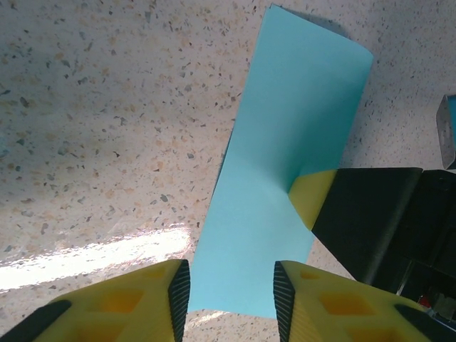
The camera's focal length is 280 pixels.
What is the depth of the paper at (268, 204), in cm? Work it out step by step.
Physical size ≈ 21.1 cm
Endpoints: (237, 312), (321, 27)
Size in the image = sqrt((321 - 237)^2 + (312 - 27)^2) = 297 px
Depth = focal length * physical size / size in the image = 280 * 21.1 / 297 = 19.9 cm
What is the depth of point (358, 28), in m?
0.210
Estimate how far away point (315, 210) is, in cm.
15.1
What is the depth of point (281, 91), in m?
0.178
